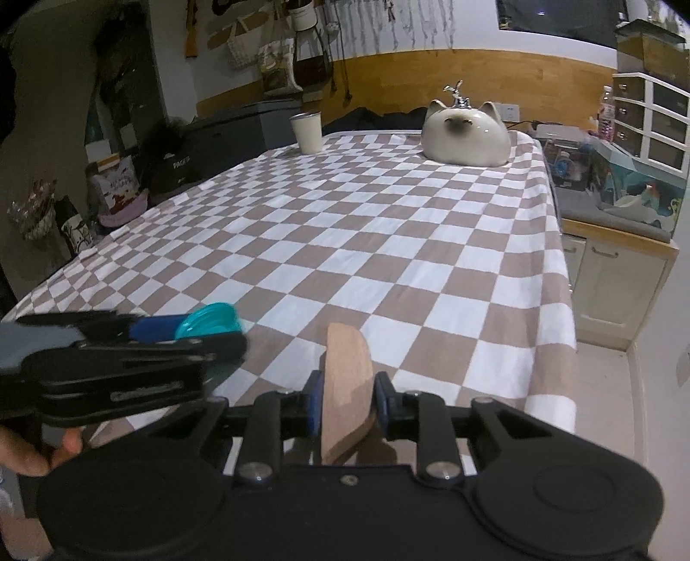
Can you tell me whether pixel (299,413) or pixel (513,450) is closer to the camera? Pixel (513,450)
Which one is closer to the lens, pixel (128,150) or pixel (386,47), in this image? Pixel (386,47)
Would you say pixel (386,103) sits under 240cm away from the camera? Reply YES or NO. YES
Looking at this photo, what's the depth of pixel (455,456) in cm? 6cm
